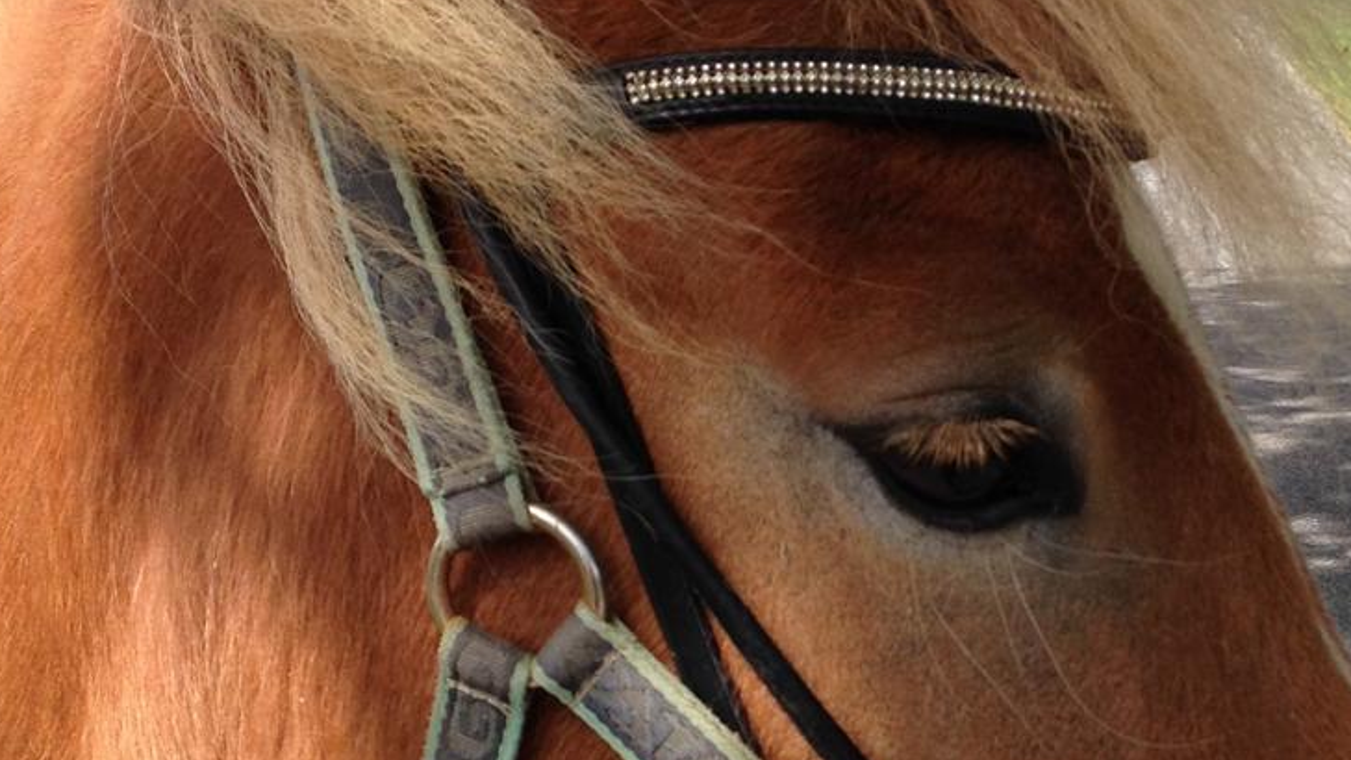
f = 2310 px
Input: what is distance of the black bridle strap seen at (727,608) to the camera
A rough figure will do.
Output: ~56 cm
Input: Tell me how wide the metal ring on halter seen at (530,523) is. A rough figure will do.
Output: ~4 cm
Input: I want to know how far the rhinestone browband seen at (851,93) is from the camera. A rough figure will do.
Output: ~55 cm
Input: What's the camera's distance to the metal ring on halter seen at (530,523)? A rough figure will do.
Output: ~56 cm
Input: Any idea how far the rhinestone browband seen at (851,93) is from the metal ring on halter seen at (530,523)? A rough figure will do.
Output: ~13 cm
